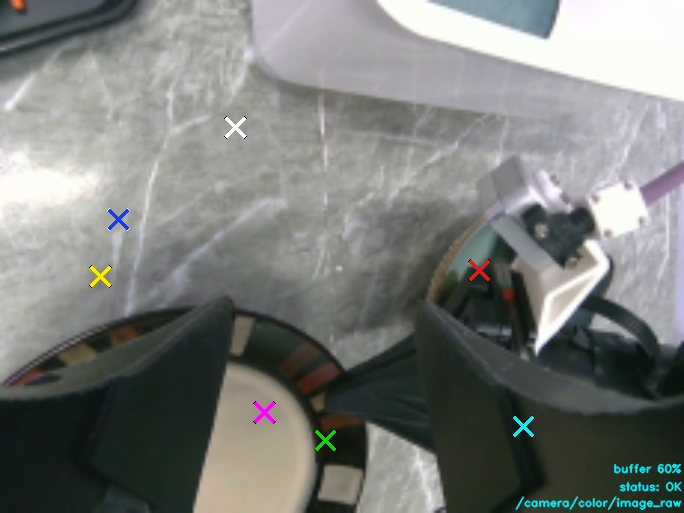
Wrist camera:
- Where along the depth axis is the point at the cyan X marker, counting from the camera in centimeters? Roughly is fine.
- The camera sees the point at the cyan X marker at a depth of 6 centimeters.
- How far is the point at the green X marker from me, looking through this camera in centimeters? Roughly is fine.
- The distance between the lens and the point at the green X marker is 28 centimeters.
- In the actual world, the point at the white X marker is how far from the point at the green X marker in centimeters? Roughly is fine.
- The real-world distance between the point at the white X marker and the point at the green X marker is approximately 22 centimeters.
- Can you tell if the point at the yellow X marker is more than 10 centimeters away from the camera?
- Yes
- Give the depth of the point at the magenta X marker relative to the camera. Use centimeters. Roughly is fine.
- The camera's distance to the point at the magenta X marker comes out to 26 centimeters.
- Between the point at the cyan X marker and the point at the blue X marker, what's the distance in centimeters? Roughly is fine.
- A string stretched from the point at the cyan X marker to the point at the blue X marker would measure 26 centimeters.
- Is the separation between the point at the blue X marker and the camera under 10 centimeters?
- No
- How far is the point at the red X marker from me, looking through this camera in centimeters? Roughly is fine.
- Relative to the camera, the point at the red X marker sits at a depth of 22 centimeters.
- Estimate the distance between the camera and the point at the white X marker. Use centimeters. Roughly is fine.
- The point at the white X marker sits 29 centimeters from the camera.
